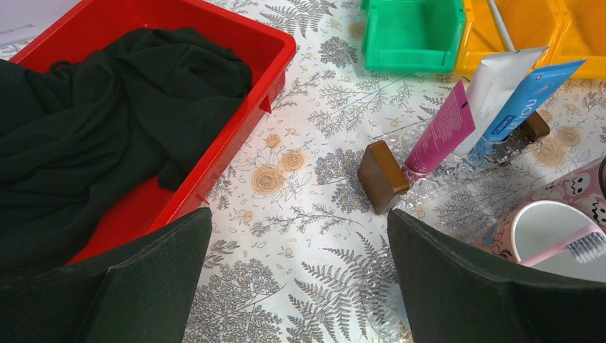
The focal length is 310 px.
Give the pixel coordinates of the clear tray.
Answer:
(442,191)

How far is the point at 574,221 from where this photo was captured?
0.261m

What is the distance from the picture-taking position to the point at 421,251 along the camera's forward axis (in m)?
0.107

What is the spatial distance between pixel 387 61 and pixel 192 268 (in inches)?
15.04

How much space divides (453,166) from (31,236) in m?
0.471

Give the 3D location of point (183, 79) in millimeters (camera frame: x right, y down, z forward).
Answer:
(-137, -108, 346)

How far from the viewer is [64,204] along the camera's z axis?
0.323m

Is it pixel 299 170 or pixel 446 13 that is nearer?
pixel 299 170

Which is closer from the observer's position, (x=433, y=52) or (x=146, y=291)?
(x=146, y=291)

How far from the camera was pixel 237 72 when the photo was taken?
1.211 ft

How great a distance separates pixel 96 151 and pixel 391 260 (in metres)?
0.348

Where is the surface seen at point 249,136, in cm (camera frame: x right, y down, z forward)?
(-7.3, -5.0, 40.8)

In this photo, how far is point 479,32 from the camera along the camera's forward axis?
0.473m

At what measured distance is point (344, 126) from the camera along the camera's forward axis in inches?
16.27

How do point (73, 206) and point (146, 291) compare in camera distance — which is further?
point (73, 206)

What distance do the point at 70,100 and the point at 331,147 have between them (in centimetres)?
31.6

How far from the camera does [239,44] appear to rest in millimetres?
412

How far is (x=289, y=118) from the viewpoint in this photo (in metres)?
0.419
